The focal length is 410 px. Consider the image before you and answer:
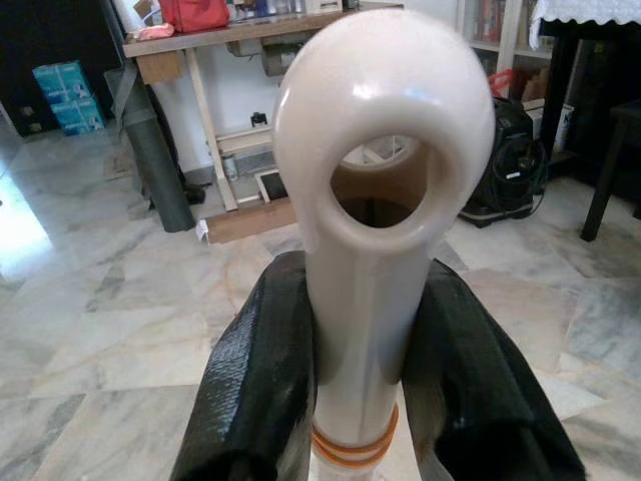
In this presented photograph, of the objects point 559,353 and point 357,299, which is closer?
point 357,299

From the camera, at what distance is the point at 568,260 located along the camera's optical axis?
4.146 feet

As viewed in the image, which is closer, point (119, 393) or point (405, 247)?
point (405, 247)

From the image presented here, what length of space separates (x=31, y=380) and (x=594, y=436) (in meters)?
1.343

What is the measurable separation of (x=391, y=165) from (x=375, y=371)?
1.55 inches

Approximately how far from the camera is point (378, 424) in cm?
9.5

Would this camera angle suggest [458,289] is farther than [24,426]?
No

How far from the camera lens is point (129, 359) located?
110.1 centimetres

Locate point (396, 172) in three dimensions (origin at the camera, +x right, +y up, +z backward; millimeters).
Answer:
(12, 11, -69)

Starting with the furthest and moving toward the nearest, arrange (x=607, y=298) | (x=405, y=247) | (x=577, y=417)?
(x=607, y=298) → (x=577, y=417) → (x=405, y=247)

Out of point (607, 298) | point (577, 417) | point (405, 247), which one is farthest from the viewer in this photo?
point (607, 298)

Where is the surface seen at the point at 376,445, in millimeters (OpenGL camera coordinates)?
(12, -51, -101)

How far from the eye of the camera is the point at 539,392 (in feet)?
0.230

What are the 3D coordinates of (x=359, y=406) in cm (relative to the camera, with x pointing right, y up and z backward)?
(0.7, -3.6, -8.7)

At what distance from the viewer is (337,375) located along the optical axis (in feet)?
0.266

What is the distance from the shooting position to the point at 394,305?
0.067 m

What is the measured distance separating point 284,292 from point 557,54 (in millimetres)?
1606

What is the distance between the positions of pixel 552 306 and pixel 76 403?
1.256 meters

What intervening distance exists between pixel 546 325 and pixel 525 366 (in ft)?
3.744

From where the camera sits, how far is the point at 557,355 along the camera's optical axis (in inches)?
38.67

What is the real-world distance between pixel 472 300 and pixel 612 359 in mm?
1129

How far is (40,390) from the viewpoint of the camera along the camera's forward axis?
1043 mm

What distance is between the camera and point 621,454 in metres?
0.800
